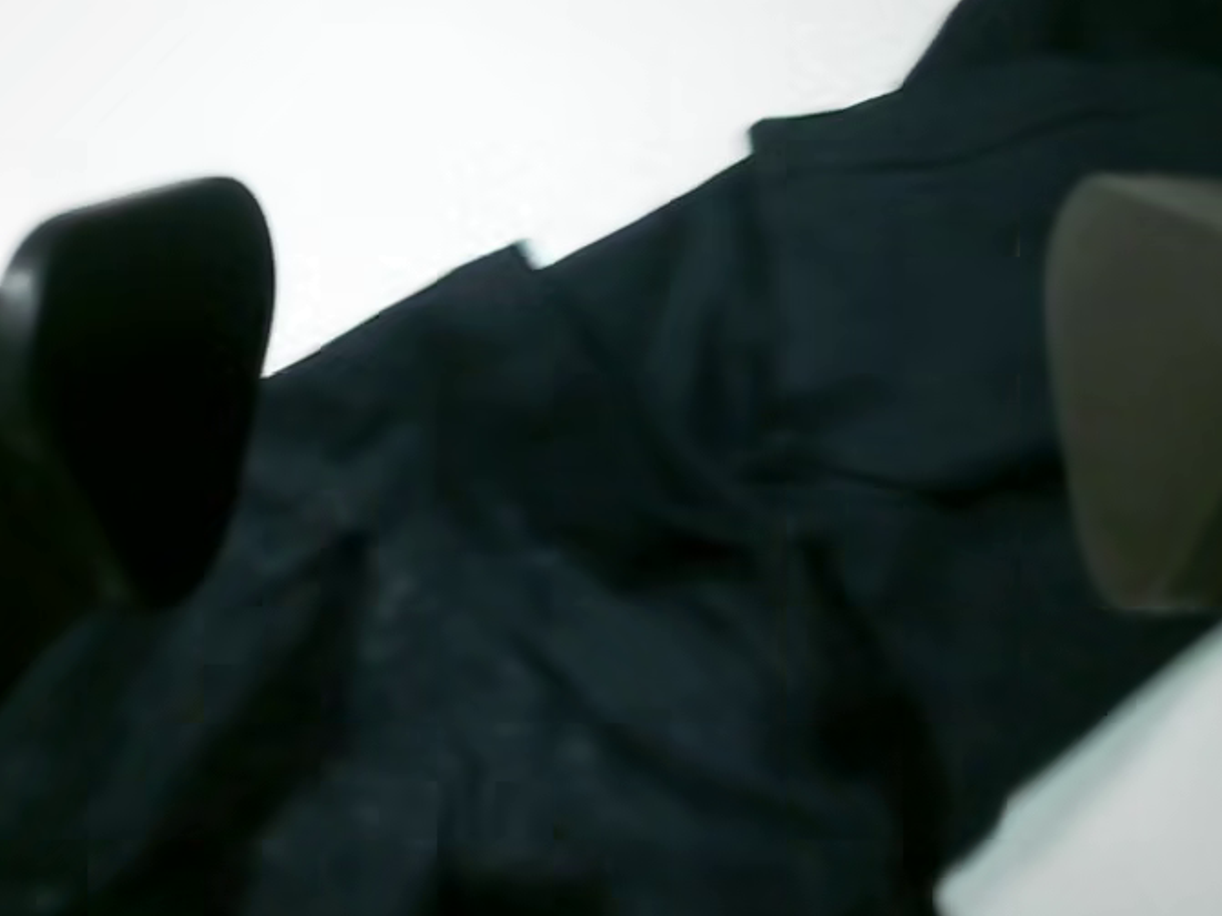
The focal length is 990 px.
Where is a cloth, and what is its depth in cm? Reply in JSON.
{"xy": [634, 654], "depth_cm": 23.6}
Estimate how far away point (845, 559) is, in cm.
25.1
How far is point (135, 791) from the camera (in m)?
0.21
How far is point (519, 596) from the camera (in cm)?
23.7
